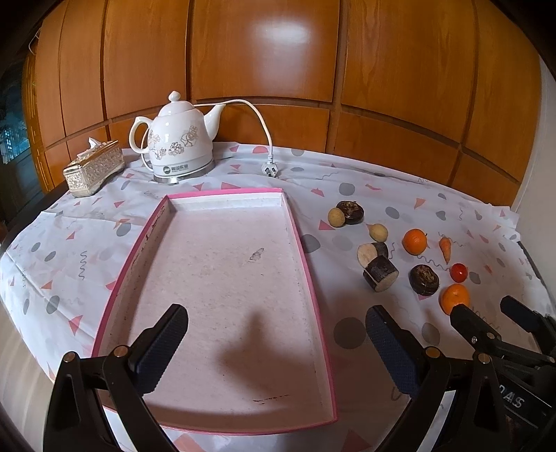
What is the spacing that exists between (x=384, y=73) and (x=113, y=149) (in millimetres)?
717

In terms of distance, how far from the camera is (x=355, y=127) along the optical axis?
0.437 m

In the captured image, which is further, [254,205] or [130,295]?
[254,205]

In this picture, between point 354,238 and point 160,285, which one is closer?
point 160,285

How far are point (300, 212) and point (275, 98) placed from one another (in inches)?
12.59

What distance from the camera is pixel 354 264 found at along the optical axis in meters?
0.250

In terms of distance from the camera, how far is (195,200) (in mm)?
307

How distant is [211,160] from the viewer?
1.488 feet

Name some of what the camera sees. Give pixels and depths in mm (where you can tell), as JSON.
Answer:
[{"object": "white kettle", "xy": [177, 139], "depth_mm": 350}, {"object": "pink tray", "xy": [278, 313], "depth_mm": 188}, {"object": "silver tissue box", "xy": [94, 169]}]

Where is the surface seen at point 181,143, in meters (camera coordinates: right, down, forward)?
(-0.185, -0.194, 0.356)

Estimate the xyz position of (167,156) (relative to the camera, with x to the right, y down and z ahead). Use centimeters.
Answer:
(-21.5, -17.1, 36.2)

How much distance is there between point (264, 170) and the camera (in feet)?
1.344

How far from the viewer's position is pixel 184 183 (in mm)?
386

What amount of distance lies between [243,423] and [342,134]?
1.827 ft

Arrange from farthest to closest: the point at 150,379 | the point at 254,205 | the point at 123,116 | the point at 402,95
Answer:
the point at 123,116
the point at 402,95
the point at 254,205
the point at 150,379

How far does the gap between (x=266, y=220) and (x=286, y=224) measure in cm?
3.5

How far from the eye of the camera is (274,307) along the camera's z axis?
193mm

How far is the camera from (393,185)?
43.0cm
